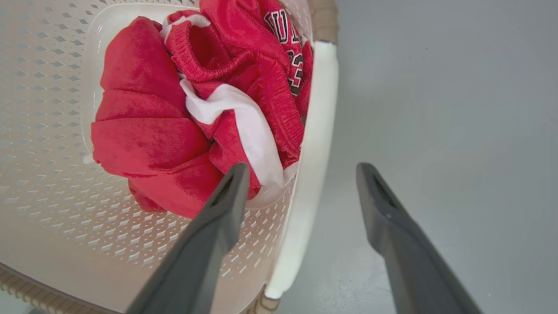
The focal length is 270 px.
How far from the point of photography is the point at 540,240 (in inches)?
9.74

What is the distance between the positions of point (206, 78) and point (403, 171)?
0.21 meters

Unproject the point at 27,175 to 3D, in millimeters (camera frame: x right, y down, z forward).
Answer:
(-245, 18, 274)

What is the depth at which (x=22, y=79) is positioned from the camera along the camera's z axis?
0.28 m

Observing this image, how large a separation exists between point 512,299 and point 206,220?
13.57 inches

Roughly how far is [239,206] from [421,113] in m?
0.23

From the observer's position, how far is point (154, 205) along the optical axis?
265 millimetres

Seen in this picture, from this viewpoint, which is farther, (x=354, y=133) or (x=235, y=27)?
(x=354, y=133)

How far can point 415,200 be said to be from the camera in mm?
273

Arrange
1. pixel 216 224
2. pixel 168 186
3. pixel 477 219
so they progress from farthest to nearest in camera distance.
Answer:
pixel 477 219
pixel 168 186
pixel 216 224

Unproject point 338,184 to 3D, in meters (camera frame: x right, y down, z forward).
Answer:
(0.064, 0.029, 0.292)

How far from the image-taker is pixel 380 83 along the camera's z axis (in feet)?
0.86

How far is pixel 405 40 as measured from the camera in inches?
9.85

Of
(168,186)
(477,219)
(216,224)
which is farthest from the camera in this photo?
(477,219)

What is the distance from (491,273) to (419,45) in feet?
0.80

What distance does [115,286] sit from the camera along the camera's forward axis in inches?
7.38

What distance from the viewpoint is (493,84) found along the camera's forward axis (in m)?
0.24

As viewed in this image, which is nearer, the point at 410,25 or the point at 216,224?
the point at 216,224

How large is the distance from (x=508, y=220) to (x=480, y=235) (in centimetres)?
3.0

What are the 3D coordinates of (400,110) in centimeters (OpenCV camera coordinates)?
(12.1, -4.7, 26.4)

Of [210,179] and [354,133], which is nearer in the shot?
[210,179]

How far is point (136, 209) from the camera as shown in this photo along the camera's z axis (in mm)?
271

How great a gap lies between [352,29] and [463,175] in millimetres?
182
